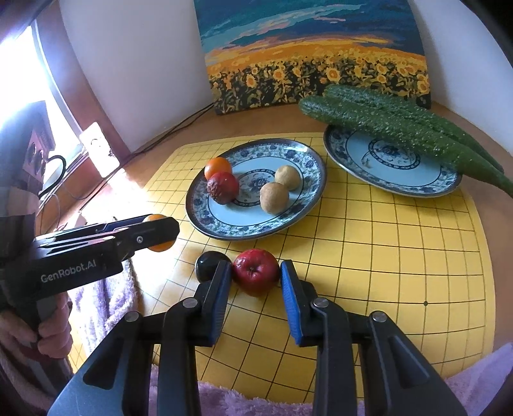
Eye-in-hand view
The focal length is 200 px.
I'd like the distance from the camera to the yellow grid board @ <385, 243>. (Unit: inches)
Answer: It's roughly 5.1in from the lens.
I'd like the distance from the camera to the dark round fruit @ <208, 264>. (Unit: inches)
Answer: It's roughly 5.4in from the lens.
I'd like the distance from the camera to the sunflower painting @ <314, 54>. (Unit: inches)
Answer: It's roughly 10.9in from the lens.
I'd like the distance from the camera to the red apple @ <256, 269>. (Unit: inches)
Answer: It's roughly 4.5in from the lens.
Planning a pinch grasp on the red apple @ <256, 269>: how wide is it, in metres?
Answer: 0.028m or so.
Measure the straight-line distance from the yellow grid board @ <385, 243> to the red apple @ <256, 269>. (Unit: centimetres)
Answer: approx 10.2cm
